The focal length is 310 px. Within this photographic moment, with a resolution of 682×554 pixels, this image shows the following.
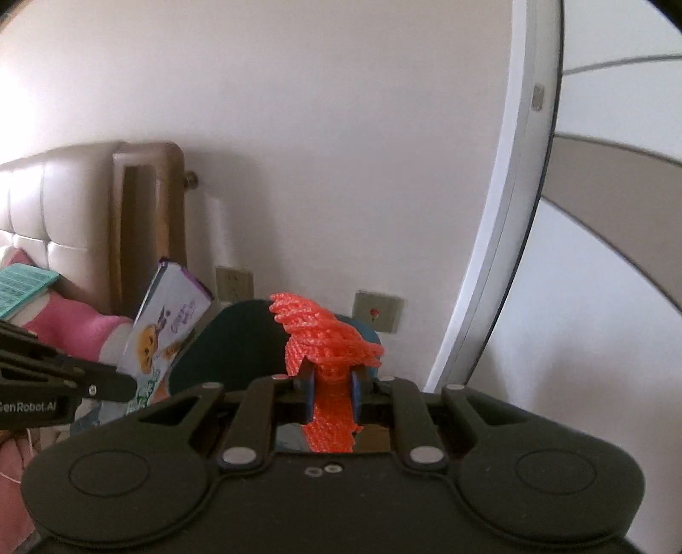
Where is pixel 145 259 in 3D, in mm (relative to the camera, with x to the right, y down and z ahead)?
(-363, -60, 544)

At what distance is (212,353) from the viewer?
1.289 feet

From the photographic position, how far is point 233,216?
55.0 cm

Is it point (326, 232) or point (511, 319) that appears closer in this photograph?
point (511, 319)

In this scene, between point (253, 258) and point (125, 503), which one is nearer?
point (125, 503)

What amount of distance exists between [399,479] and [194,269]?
660 mm

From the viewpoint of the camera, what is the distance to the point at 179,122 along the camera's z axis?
0.474 m

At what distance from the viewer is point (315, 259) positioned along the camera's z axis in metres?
0.559

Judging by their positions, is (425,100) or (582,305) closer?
(582,305)

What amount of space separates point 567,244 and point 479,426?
1.062 feet

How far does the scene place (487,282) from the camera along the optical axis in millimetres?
442

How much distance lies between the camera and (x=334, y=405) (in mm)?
120

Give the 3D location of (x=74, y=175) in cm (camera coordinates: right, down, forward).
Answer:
(-52.6, -23.4, 45.5)

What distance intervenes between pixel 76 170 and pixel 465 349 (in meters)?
0.826

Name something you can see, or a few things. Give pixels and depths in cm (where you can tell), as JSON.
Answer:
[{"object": "bin", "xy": [239, 345], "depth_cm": 44.7}, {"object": "bright orange foam fruit net", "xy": [328, 337]}, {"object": "wrapper", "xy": [166, 333]}]

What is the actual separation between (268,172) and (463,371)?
1.603 ft

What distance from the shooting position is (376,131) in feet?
1.404

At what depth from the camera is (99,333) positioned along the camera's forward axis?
0.474 metres
